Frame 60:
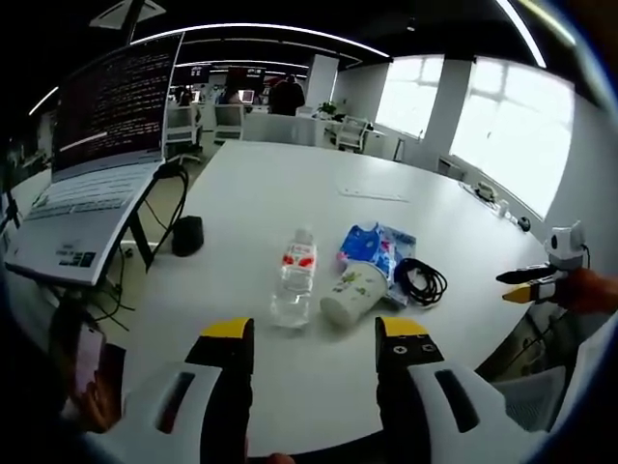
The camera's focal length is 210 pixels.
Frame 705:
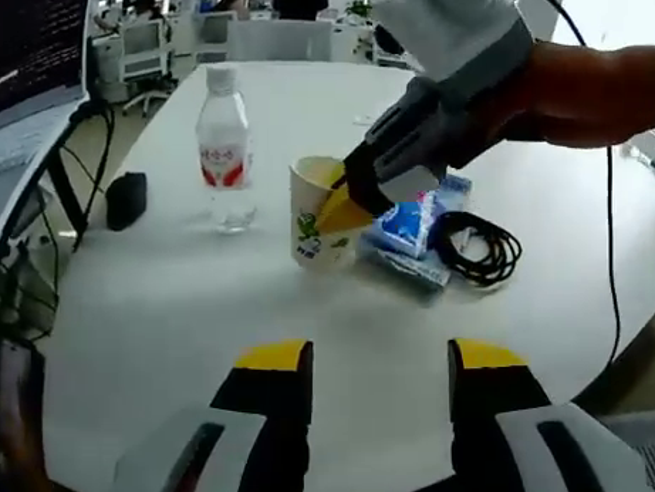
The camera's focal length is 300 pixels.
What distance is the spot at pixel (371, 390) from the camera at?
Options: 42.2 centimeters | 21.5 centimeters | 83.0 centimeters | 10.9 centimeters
21.5 centimeters
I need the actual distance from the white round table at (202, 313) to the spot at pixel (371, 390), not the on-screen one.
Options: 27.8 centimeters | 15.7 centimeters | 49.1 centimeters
15.7 centimeters
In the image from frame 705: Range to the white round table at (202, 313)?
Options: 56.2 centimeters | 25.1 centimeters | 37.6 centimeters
25.1 centimeters
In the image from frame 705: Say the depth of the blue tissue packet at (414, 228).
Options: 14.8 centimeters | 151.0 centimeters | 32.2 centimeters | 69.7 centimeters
32.2 centimeters
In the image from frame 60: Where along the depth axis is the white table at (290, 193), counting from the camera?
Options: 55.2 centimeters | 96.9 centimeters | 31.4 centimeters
55.2 centimeters
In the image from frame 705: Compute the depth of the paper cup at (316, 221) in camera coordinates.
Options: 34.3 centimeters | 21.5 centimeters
21.5 centimeters
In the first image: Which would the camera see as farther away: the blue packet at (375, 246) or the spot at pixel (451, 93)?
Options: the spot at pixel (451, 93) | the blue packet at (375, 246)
the spot at pixel (451, 93)
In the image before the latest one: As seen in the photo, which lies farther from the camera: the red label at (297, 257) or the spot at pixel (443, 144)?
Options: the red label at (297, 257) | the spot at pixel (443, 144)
the spot at pixel (443, 144)
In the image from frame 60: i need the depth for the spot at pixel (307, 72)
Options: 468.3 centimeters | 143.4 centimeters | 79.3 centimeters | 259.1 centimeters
468.3 centimeters
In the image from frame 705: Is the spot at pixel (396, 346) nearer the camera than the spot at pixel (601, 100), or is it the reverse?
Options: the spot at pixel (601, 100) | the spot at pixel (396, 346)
the spot at pixel (601, 100)
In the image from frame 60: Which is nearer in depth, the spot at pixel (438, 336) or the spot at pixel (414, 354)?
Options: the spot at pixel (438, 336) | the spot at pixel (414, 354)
the spot at pixel (414, 354)
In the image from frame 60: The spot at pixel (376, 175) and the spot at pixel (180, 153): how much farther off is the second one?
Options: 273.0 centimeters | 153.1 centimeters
153.1 centimeters
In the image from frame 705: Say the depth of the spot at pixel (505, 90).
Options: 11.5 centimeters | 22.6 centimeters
11.5 centimeters
